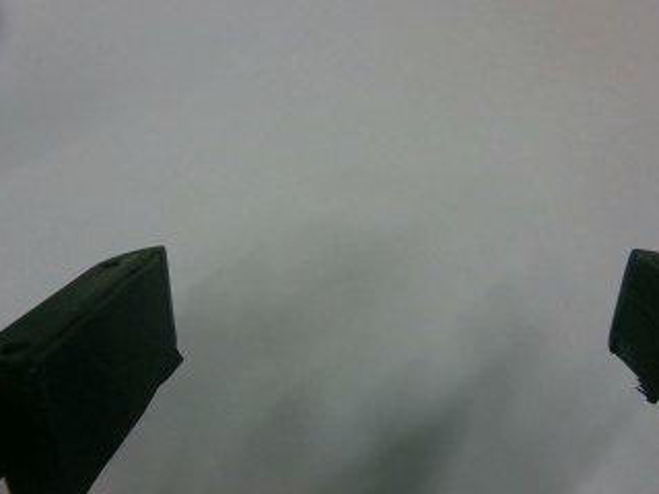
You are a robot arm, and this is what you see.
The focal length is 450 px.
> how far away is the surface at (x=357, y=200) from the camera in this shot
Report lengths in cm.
Maybe 17.1 centimeters.
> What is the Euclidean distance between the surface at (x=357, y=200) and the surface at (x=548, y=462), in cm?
10.6 centimeters or so.
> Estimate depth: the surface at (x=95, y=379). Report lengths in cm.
It's roughly 6.8 centimeters from the lens.
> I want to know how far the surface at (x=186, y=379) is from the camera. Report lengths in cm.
Roughly 13.4 centimeters from the viewpoint.
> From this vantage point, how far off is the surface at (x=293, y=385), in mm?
I'd estimate 134 millimeters.
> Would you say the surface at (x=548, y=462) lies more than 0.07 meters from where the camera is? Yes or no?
yes
